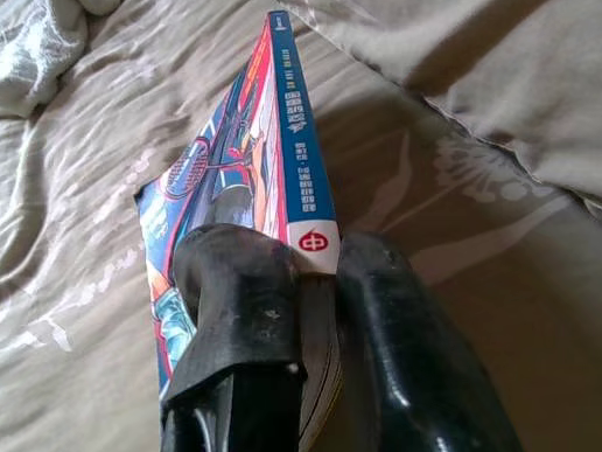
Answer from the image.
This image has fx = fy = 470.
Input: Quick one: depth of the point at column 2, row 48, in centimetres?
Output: Roughly 52.8 cm from the viewpoint.
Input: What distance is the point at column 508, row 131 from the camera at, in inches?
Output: That's 6.6 in.
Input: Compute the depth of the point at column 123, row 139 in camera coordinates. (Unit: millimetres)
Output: 357 mm or so.
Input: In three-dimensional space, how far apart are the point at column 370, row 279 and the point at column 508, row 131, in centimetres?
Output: Close to 12.1 cm.
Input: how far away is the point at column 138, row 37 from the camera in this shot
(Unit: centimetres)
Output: Estimated at 42.6 cm.
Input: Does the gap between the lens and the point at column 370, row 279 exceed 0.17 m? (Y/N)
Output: N
